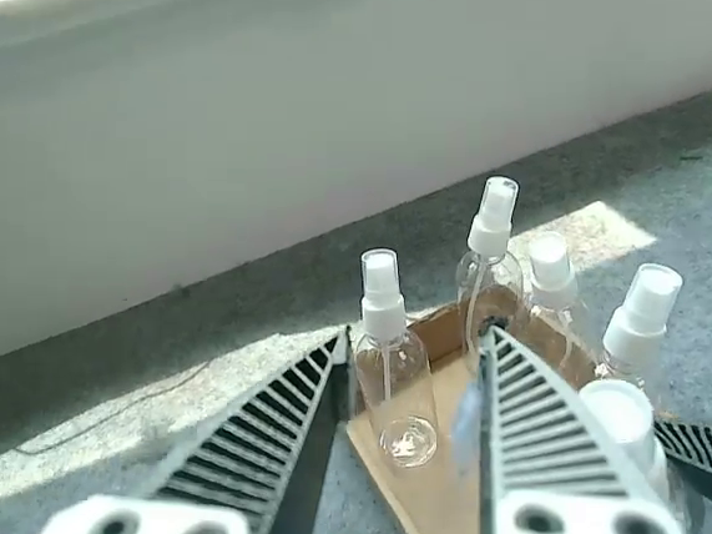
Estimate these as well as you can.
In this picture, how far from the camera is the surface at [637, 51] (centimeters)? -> 57.3 cm
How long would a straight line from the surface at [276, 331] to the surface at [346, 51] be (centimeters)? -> 23.8 cm
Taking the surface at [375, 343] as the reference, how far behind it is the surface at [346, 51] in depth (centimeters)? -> 17.0 cm
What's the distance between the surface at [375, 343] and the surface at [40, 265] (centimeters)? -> 32.9 cm
